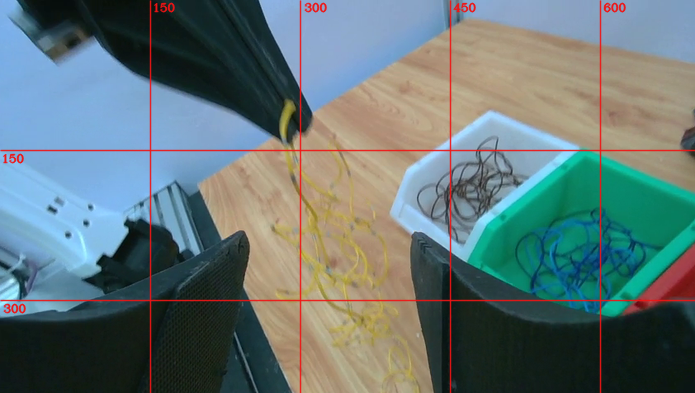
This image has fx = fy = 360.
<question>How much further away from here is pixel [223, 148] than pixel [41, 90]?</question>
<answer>192 mm.</answer>
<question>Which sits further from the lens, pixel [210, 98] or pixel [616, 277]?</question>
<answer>Pixel [616, 277].</answer>
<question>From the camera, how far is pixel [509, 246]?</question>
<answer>373 mm.</answer>
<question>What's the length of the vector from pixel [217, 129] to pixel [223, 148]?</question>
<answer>43 mm.</answer>
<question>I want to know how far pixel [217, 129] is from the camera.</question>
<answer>695 mm.</answer>
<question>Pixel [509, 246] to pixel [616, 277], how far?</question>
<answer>98 mm.</answer>
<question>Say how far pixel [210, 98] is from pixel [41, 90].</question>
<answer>573 mm.</answer>
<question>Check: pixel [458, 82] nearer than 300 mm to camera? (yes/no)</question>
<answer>No.</answer>
